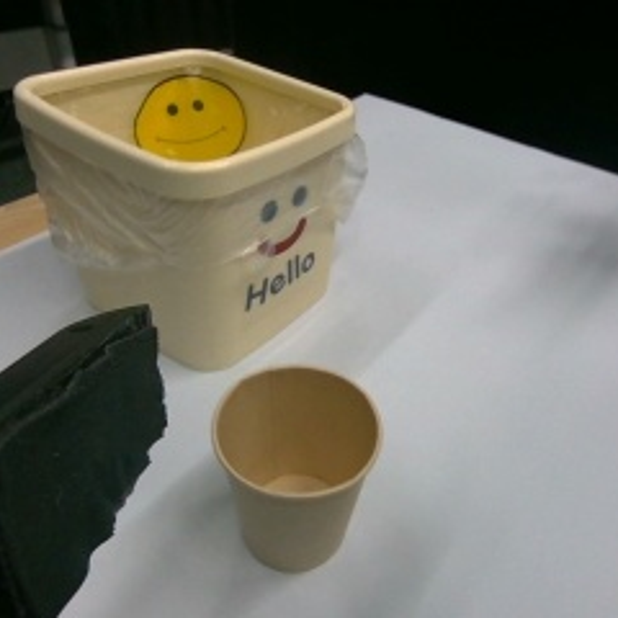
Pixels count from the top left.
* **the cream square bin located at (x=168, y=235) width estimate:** 21 cm
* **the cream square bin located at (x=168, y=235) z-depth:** 30 cm
